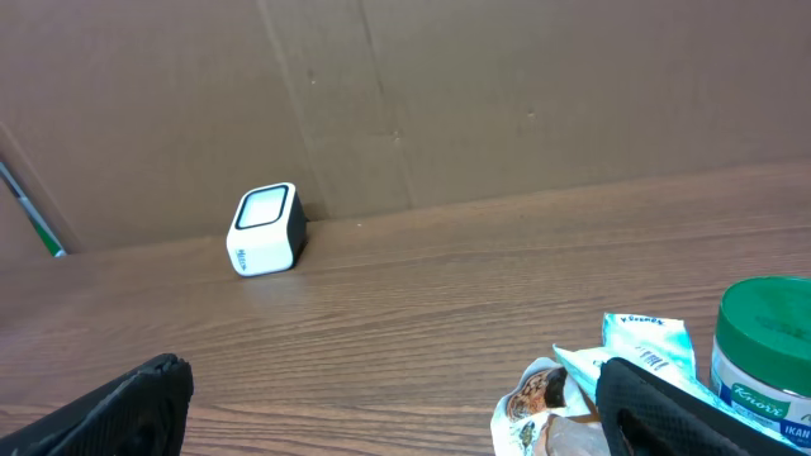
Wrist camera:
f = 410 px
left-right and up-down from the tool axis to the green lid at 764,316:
Right 18.5cm; down 5.8cm.
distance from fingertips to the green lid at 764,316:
21.9cm.
